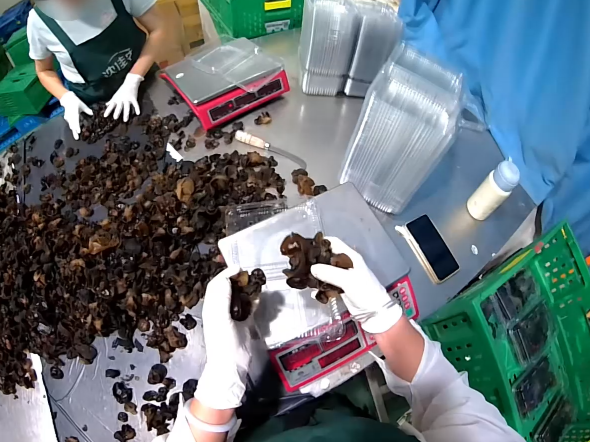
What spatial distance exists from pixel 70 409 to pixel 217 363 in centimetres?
47.1

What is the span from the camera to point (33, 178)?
708 mm

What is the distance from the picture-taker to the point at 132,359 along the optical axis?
0.529 m

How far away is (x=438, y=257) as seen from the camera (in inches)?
26.66

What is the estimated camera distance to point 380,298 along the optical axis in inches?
15.12

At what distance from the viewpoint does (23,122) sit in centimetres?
164.4

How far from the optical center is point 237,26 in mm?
1076

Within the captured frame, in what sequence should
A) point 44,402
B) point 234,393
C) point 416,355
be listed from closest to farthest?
point 234,393
point 416,355
point 44,402

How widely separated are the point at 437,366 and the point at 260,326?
0.291 m

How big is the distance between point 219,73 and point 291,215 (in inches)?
18.72

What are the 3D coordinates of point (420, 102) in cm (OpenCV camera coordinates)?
(25.1, -22.6, 53.7)

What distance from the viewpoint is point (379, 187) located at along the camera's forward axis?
2.175 ft

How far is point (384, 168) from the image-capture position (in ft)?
2.022

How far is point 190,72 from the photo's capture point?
0.775 meters

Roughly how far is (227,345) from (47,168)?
83.9 cm

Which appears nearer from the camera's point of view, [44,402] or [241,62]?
[44,402]

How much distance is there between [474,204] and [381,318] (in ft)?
1.679

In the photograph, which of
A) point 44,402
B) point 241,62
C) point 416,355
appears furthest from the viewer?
point 241,62

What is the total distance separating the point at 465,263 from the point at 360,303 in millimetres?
454

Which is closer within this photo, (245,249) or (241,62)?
(245,249)

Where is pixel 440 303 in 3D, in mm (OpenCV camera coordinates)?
(348, 194, 656)

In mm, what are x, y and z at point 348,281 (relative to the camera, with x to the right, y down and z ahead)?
(69, 77, 384)
